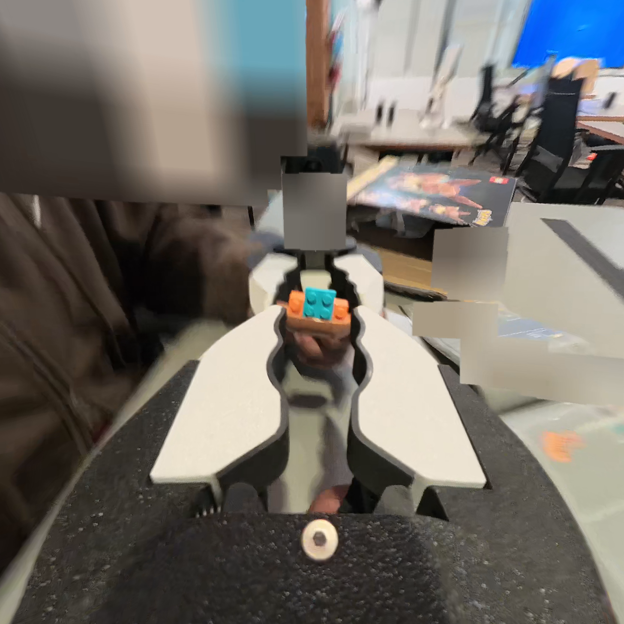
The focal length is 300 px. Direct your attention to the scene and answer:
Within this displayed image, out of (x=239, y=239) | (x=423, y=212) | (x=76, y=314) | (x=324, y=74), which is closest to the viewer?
(x=76, y=314)

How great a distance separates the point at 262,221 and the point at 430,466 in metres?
0.58

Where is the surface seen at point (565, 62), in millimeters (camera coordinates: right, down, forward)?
(2705, -2639, 3289)

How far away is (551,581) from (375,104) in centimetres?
283.2

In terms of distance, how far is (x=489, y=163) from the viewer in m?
3.92

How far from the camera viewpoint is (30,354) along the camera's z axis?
8.59 inches

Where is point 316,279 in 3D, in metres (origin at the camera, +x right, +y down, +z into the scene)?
(0.004, -0.025, 0.251)

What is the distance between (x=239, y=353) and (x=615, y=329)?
48.3cm

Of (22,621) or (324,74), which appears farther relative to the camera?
(324,74)

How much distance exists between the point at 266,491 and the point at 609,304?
0.50 meters

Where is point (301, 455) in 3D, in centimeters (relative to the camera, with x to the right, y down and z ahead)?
(-0.8, 12.1, 24.7)

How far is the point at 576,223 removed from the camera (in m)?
0.59

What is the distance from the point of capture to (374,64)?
16.880 ft

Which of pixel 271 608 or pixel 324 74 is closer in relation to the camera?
pixel 271 608

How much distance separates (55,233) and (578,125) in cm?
304.8

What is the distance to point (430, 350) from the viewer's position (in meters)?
0.34

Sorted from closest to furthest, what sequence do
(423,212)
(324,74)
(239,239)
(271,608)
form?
(271,608) → (239,239) → (423,212) → (324,74)

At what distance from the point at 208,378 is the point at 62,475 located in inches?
9.42

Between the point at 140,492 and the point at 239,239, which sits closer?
the point at 140,492

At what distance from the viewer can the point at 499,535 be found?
5.1 centimetres

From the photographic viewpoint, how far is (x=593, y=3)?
4048 mm

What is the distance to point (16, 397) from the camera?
205 mm

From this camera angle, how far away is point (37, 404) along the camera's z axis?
0.720ft
